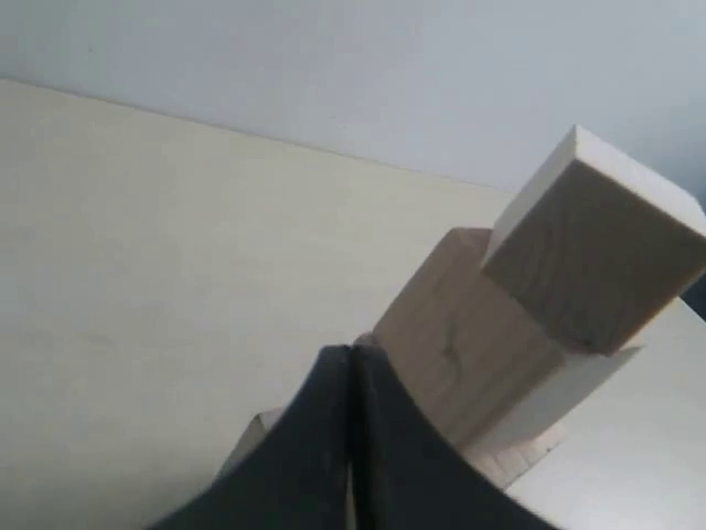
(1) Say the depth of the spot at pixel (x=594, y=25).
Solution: 26.3 inches
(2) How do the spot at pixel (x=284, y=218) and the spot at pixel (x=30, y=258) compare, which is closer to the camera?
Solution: The spot at pixel (x=30, y=258)
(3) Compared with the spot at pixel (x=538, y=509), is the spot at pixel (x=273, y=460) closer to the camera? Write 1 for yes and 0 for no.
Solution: 1
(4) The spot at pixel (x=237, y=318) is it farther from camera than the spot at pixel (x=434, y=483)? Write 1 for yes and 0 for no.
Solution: 1
